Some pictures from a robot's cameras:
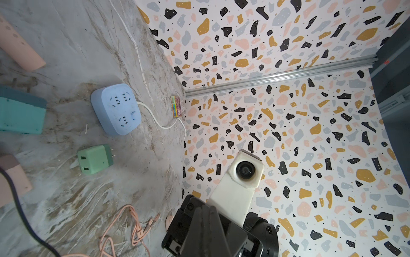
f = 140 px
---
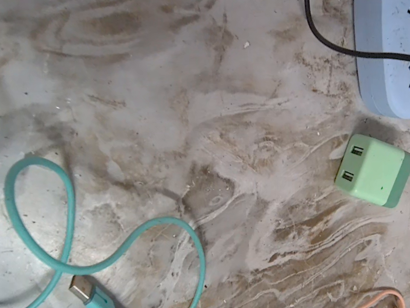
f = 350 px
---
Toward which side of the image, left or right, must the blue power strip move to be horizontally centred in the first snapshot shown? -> right
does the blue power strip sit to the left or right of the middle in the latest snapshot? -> right
